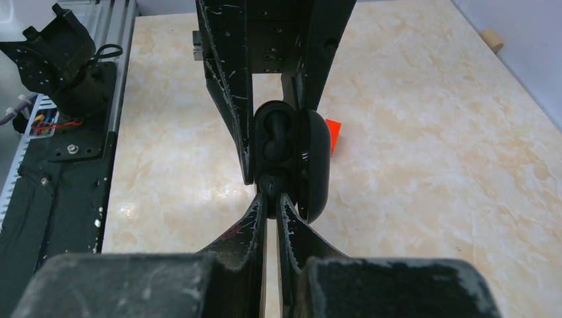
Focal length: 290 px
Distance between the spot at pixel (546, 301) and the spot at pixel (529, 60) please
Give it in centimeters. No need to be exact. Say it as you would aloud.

Forty-four centimetres

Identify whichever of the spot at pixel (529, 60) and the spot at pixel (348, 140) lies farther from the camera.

The spot at pixel (529, 60)

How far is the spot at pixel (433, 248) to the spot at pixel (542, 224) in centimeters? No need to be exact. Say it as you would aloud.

Sixteen centimetres

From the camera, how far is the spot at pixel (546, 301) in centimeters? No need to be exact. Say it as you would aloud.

Thirty-three centimetres

